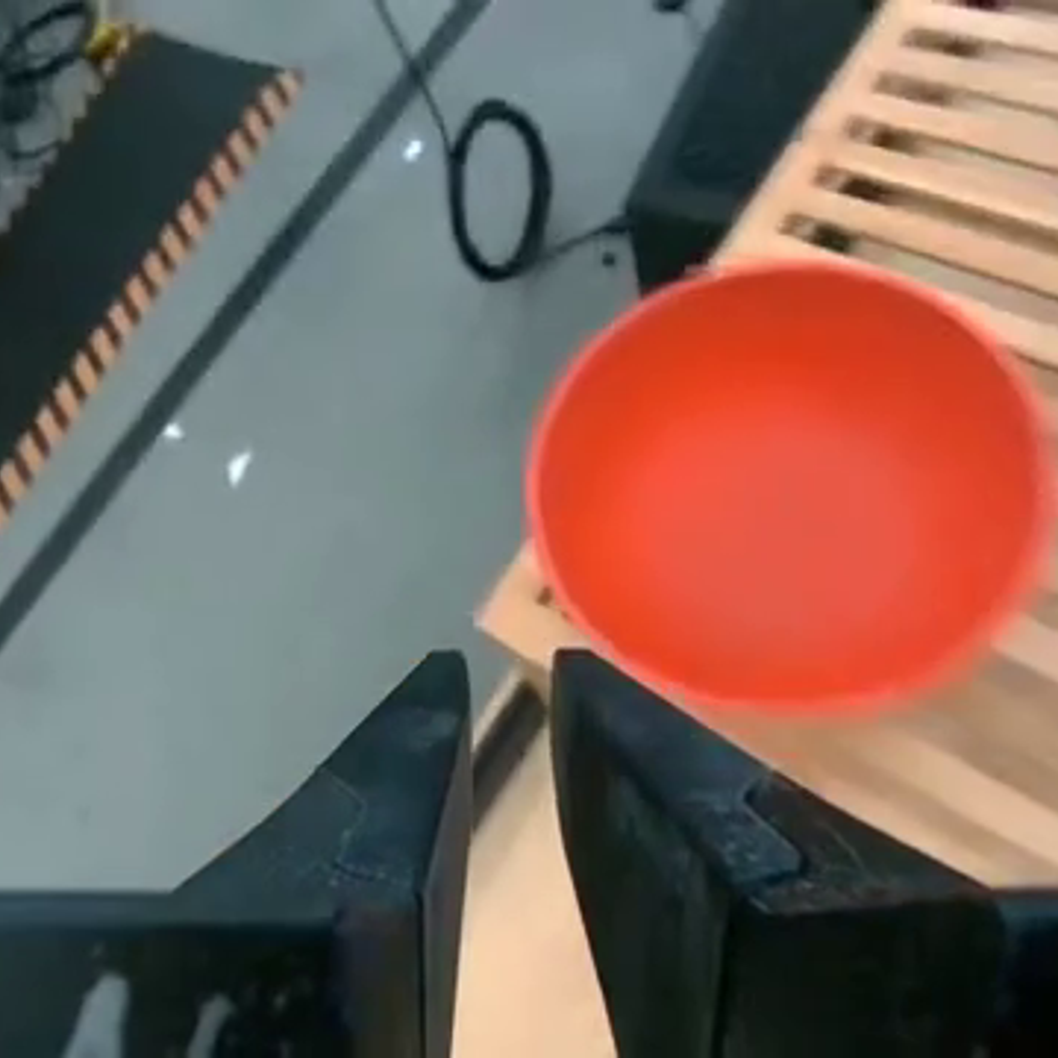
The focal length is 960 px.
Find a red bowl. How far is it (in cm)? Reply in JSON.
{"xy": [794, 480], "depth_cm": 33.2}
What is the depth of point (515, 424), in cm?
155.0
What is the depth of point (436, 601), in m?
1.47
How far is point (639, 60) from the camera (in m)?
1.79
